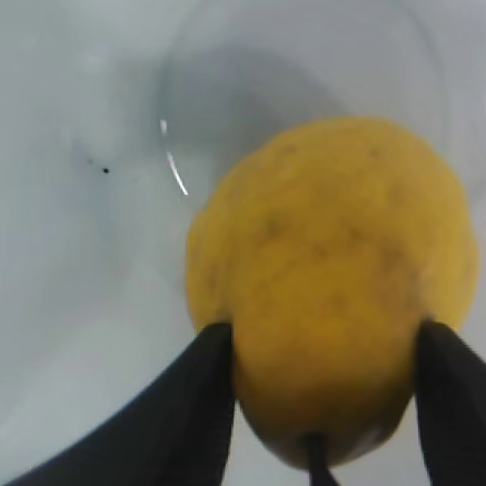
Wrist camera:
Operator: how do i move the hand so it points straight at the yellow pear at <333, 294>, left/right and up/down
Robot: 0.1cm right; 2.4cm up.
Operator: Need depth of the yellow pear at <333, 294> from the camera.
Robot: 10.0cm.
